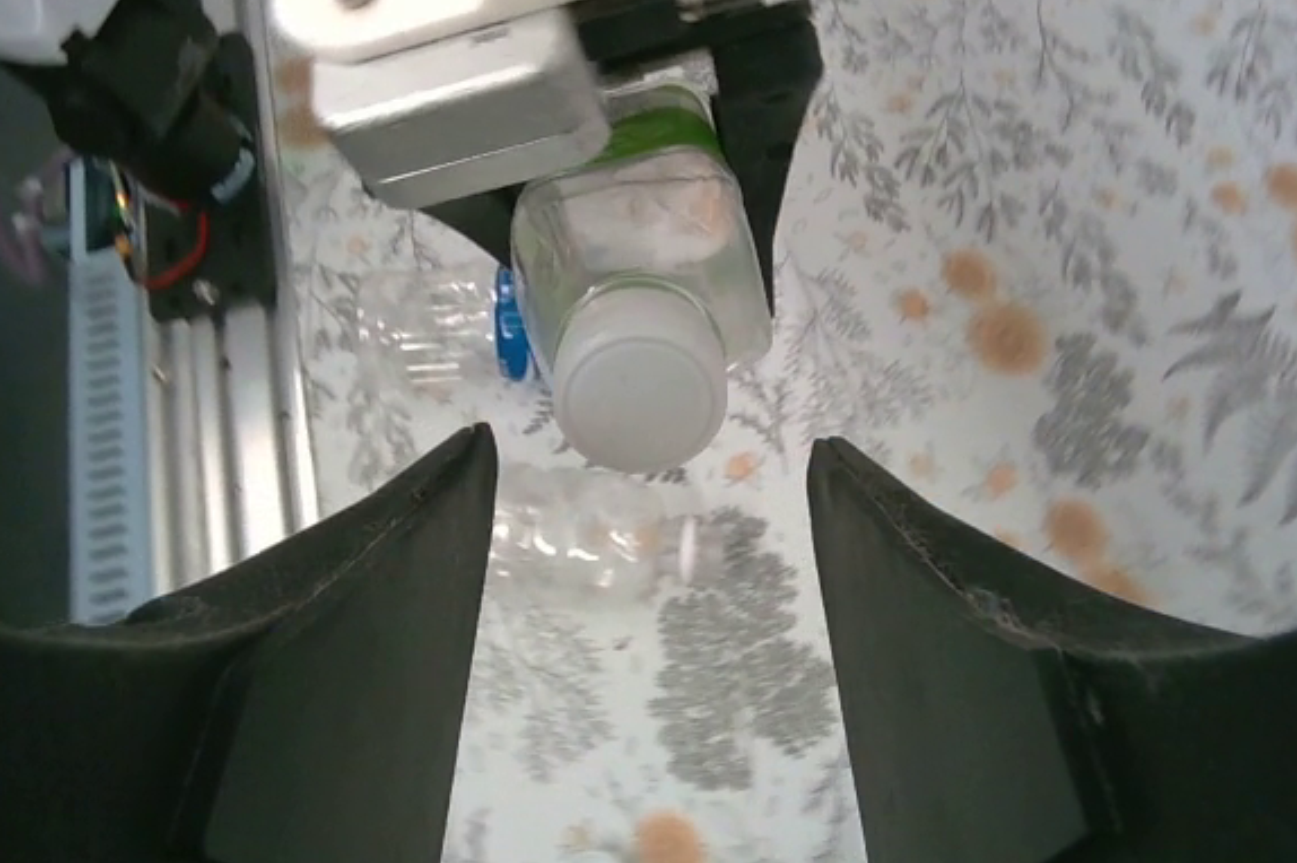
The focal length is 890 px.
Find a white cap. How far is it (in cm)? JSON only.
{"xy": [640, 371], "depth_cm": 15.6}
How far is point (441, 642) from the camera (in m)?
0.112
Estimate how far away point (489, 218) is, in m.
0.225
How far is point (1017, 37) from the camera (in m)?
0.559
